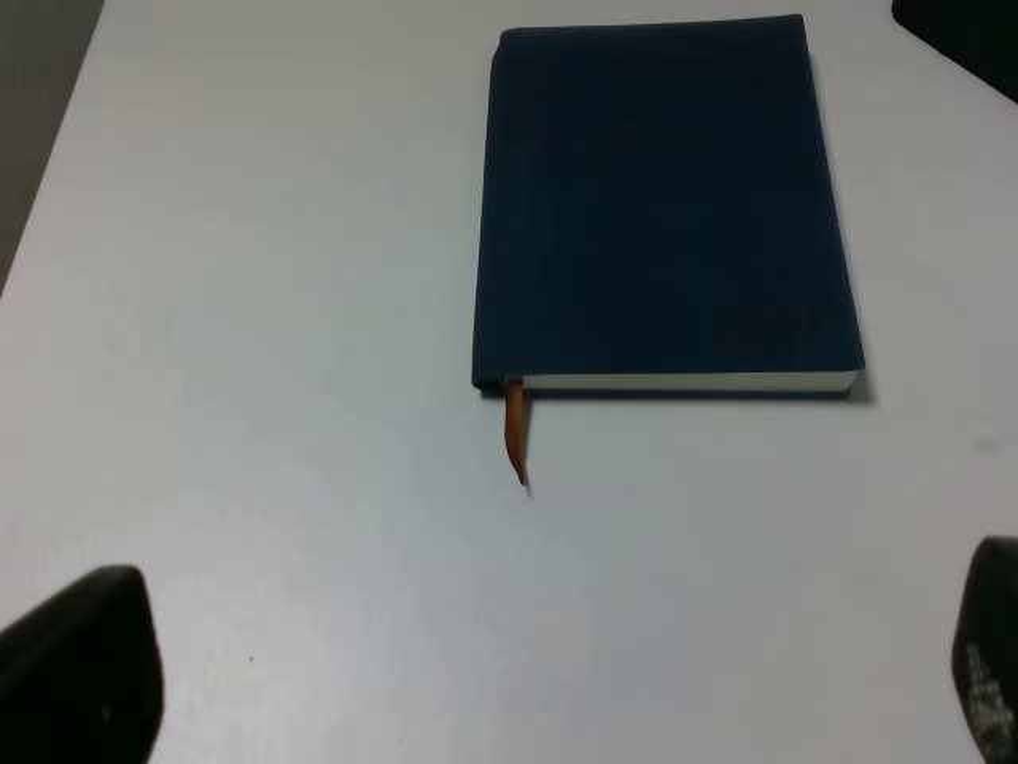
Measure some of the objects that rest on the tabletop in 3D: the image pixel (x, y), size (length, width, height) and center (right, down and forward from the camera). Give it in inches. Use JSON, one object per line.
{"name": "dark blue notebook", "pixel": [659, 210], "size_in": [8.4, 6.1, 0.7], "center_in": [2.6, -3.4, 17.6]}

